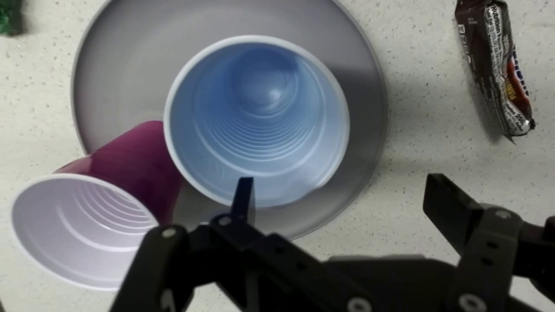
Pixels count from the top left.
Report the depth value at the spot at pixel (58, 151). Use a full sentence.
Along the camera's viewing axis, the spot at pixel (58, 151) is 29.7cm out.
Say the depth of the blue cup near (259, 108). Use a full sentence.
Along the camera's viewing axis, the blue cup near (259, 108) is 27.5cm out.
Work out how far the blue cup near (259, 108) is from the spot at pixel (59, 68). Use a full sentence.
A string stretched from the blue cup near (259, 108) to the spot at pixel (59, 68) would measure 16.9cm.
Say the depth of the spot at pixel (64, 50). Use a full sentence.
The spot at pixel (64, 50) is at a depth of 25.5cm.
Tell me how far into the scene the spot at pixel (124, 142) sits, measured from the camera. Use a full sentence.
The camera sees the spot at pixel (124, 142) at a depth of 22.7cm.
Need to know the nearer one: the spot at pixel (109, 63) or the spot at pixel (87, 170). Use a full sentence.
Looking at the spot at pixel (109, 63) and the spot at pixel (87, 170), what sits nearer the lens is the spot at pixel (87, 170).
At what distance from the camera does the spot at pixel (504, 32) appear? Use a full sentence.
The spot at pixel (504, 32) lies at roughly 23.0cm from the camera.
